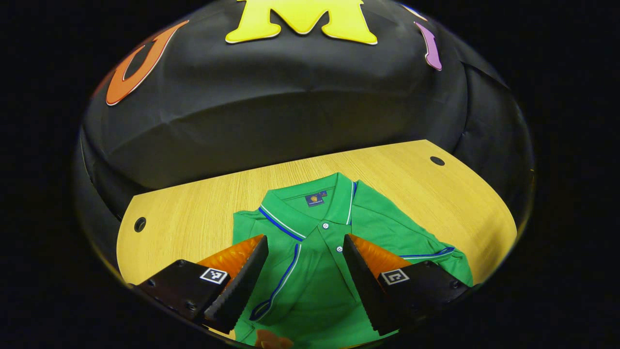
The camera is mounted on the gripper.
> quick q: the small dark neck label seen at column 316, row 198 farther from cam than the shirt seen at column 339, row 228? (Y/N)
Y
> quick q: pixel column 360, row 245 farther from cam than pixel column 316, row 111? (Y/N)
N
> quick q: pixel column 283, row 88 farther from cam than pixel column 381, row 118? (Y/N)
N
